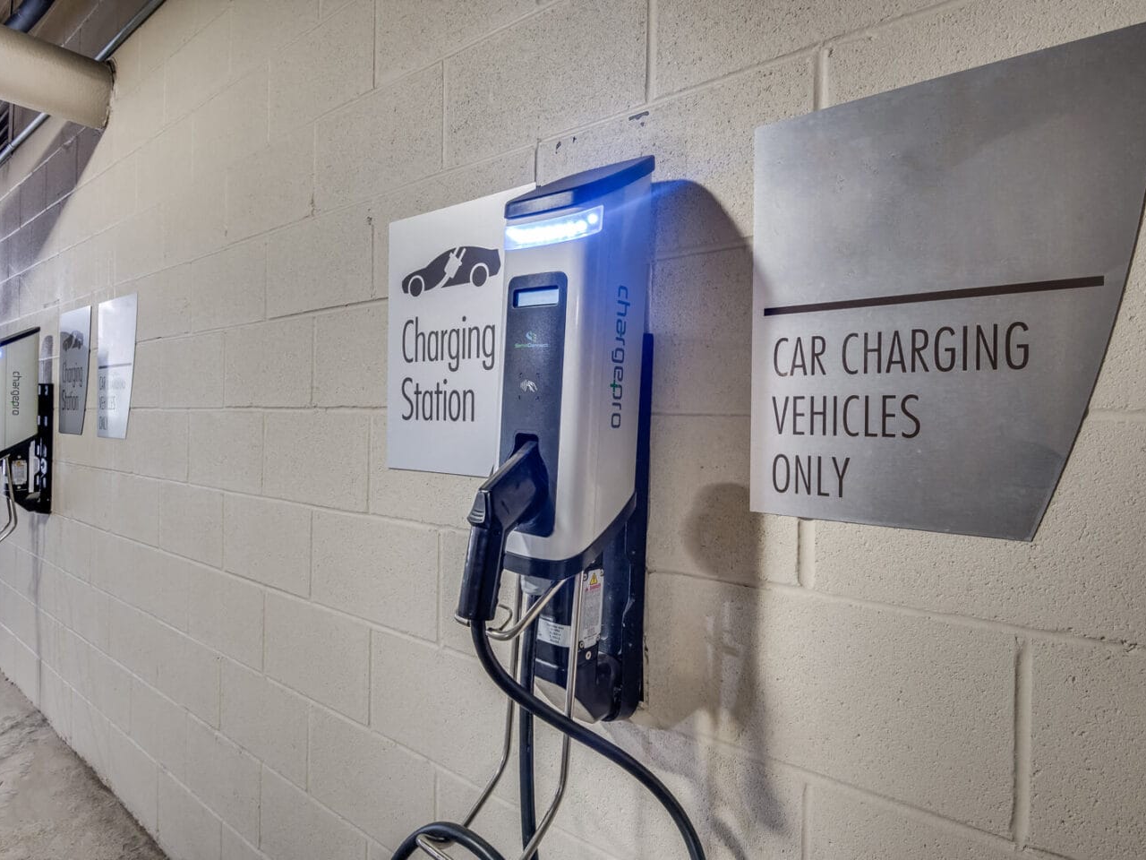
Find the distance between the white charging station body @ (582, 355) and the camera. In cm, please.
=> 83.2 centimeters
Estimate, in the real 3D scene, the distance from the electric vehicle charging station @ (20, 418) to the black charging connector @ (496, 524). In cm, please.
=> 251.9 centimeters
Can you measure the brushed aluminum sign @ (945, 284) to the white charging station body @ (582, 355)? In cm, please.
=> 36.8 centimeters
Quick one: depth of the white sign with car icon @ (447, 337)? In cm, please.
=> 121.6 centimeters
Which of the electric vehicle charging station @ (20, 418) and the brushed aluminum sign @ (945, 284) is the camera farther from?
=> The electric vehicle charging station
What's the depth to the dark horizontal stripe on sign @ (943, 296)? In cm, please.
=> 77.9 centimeters
